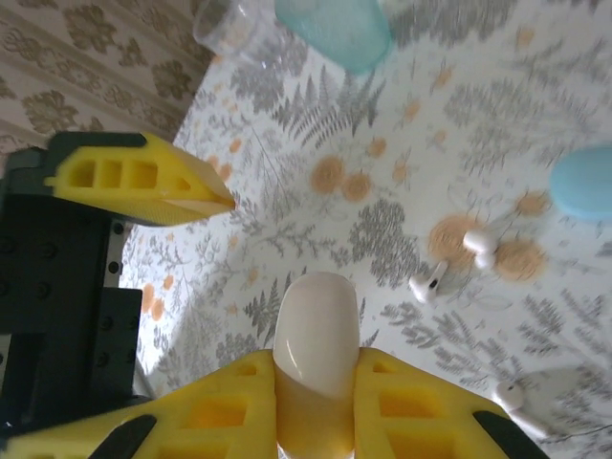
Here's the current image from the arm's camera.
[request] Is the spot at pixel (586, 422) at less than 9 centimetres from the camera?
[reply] no
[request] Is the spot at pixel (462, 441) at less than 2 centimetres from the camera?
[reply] no
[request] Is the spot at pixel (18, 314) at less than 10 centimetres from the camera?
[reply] no
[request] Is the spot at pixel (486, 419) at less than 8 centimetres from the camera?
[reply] yes
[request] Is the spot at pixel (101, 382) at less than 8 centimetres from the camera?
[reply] no
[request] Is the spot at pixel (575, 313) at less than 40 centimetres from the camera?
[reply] yes
